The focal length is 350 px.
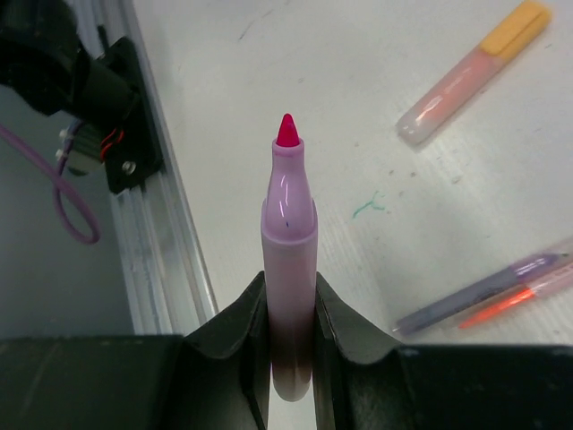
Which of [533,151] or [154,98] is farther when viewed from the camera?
[154,98]

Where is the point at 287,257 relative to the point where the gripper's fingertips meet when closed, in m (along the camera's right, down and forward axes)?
(0.000, -0.009, -0.060)

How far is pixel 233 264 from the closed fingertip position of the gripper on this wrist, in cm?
15.9

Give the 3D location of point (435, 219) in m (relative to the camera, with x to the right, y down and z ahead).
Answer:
(0.096, 0.000, 0.237)

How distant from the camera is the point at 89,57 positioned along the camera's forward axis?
0.333m

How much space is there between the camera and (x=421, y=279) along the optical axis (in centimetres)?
23.3

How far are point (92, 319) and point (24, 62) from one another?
0.791ft

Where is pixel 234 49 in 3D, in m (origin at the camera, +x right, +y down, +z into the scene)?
(-0.061, -0.174, 0.356)

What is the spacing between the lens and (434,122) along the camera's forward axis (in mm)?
245

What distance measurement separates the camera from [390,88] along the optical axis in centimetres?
27.3

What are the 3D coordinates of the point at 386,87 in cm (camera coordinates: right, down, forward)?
(7.3, -10.4, 27.5)

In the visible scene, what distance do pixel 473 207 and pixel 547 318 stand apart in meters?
0.077

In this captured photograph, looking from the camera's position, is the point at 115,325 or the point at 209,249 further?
the point at 115,325

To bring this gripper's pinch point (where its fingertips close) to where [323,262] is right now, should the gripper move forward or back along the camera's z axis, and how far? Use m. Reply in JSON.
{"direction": "forward", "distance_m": 0.116}

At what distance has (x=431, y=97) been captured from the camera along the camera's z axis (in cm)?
24.5

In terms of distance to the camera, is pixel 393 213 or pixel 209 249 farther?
pixel 209 249

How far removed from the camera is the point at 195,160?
345 millimetres

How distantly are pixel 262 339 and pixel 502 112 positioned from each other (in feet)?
0.776

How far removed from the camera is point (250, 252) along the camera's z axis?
0.294 metres

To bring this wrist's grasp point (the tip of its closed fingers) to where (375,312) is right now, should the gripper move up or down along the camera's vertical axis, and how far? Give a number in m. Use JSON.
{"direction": "down", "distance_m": 0.045}

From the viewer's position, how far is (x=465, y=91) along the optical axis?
0.239 metres

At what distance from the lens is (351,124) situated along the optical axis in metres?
0.281

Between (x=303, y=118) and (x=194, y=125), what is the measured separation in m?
0.122

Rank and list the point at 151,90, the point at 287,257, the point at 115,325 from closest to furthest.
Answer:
the point at 287,257, the point at 115,325, the point at 151,90

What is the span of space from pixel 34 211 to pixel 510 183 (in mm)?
513

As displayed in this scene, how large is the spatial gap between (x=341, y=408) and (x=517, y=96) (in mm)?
253

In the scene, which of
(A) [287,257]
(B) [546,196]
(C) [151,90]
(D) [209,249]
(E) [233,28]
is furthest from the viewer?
(C) [151,90]
